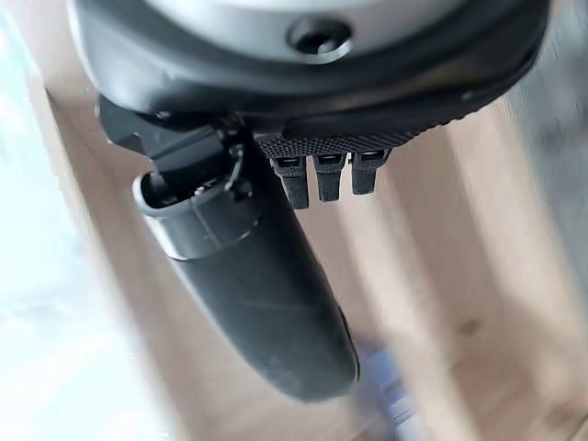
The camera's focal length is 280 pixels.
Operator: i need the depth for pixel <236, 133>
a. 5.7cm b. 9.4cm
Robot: a
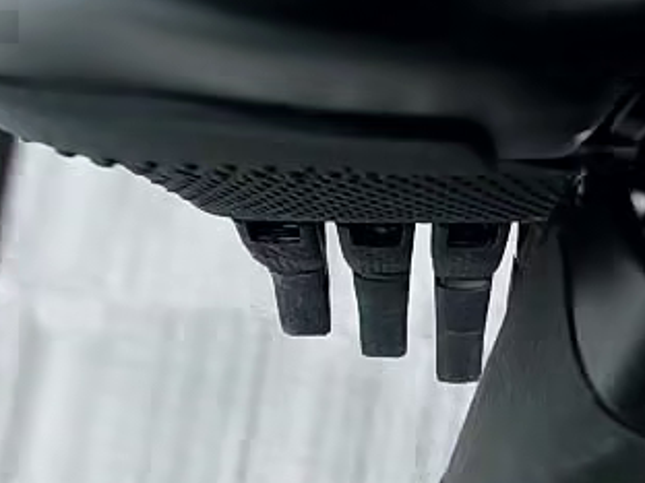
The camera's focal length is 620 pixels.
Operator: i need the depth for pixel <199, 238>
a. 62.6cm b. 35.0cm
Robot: a
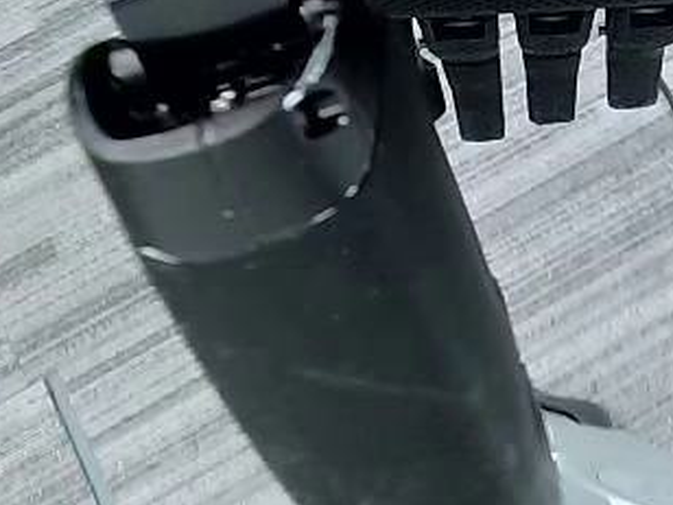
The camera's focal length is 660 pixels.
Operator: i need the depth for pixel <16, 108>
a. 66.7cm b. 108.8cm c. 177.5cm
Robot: a
